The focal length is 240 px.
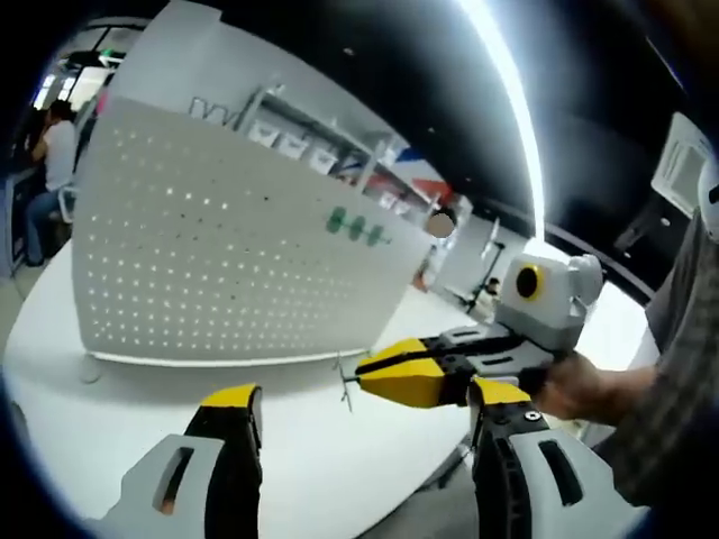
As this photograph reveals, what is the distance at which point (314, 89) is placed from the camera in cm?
219.7

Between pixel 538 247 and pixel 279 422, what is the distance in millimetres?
5916

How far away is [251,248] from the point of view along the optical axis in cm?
31.2

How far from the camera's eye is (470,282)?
16.003ft

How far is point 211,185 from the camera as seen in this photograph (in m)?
0.234

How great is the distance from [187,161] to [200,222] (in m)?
0.082

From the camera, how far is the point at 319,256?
1.315 feet

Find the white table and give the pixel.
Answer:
[135, 393]

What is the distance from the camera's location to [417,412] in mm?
494

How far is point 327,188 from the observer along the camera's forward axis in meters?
0.345

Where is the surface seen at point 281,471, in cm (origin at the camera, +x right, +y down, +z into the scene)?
(-11.4, 27.5, 23.5)

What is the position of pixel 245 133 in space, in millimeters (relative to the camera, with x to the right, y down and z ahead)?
(-1032, -1242, 1643)

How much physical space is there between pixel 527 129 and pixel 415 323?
7.096 feet

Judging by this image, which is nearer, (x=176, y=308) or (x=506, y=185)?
(x=176, y=308)

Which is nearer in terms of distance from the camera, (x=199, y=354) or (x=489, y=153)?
(x=199, y=354)

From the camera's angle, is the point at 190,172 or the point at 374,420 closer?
the point at 190,172

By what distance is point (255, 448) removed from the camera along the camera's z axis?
0.226 feet

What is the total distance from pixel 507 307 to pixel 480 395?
110 mm
